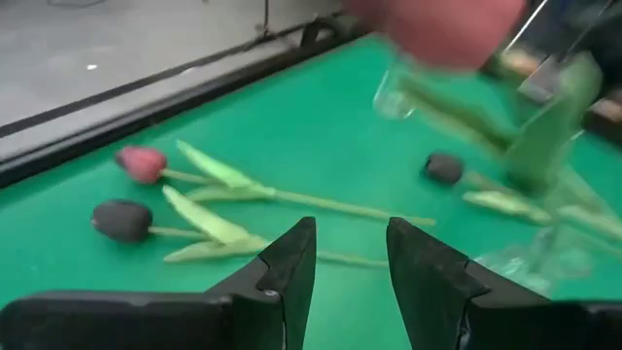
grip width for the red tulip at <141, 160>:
4 cm
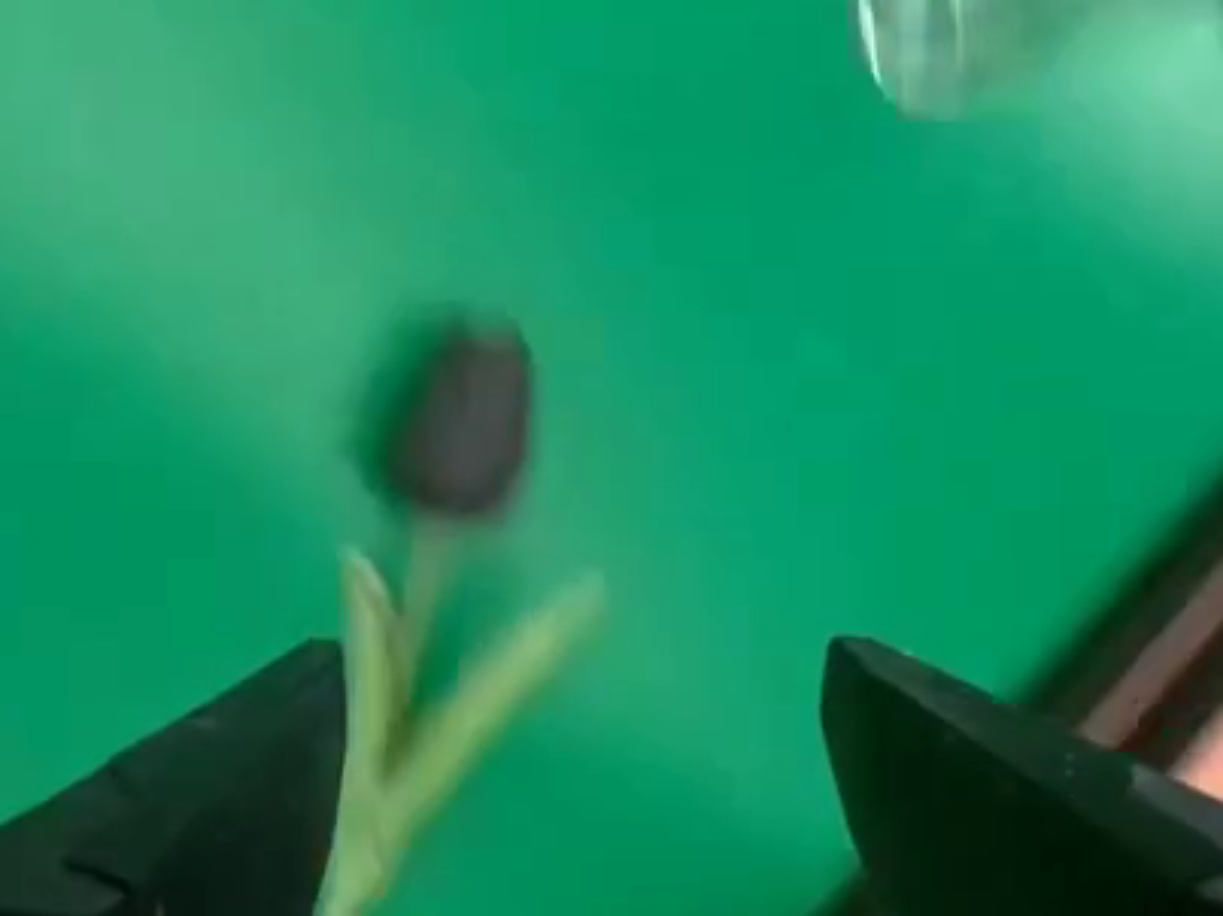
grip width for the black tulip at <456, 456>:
3 cm
